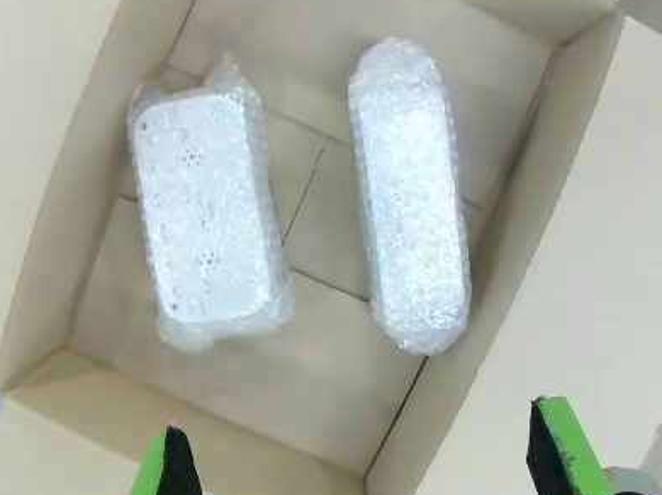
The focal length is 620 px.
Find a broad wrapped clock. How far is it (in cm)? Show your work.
Position in the image: (207, 219)
Opposite edges: (190, 90), (229, 336)
Span in pixels = √((229 - 190)² + (336 - 90)²) = 249 px
Physical span ≈ 15.3 cm
Depth = focal length · physical span / span in pixels = 620 · 15.3 / 249 = 38.1 cm
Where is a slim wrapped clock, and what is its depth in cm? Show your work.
Position in the image: (408, 219)
Opposite edges: (392, 37), (429, 354)
Span in pixels = √((429 - 392)² + (354 - 37)²) = 319 px
Physical span ≈ 18.3 cm
Depth = focal length · physical span / span in pixels = 620 · 18.3 / 319 = 35.6 cm
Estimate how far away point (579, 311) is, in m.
0.309
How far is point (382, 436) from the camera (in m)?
0.433
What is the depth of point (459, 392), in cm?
33.2
